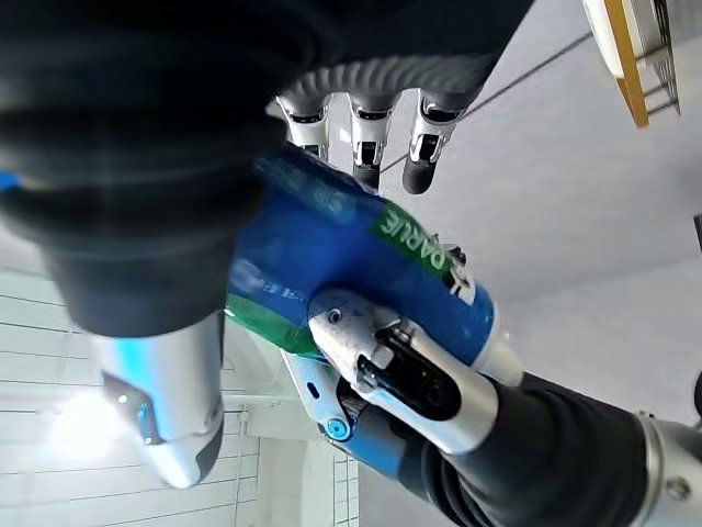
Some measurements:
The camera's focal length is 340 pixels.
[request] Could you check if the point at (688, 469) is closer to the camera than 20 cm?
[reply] Yes.
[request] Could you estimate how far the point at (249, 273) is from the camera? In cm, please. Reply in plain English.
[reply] Its depth is about 12.7 cm.
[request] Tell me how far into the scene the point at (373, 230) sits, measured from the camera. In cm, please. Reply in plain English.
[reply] The depth is 13.8 cm.
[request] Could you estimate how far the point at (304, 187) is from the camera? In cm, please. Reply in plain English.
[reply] Estimated at 13.2 cm.
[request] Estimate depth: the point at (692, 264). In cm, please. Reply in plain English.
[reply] Depth: 108.3 cm.
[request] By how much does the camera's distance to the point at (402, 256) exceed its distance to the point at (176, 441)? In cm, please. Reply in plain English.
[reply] Estimated 5.3 cm.
